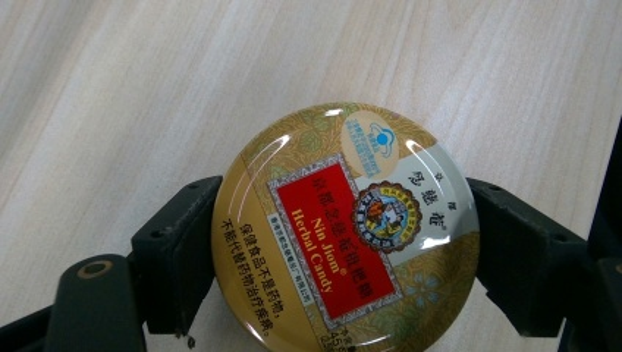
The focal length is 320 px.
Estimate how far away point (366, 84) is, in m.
0.11
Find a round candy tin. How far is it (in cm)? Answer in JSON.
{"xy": [346, 235], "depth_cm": 7.5}
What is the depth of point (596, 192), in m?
0.11
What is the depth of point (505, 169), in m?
0.11
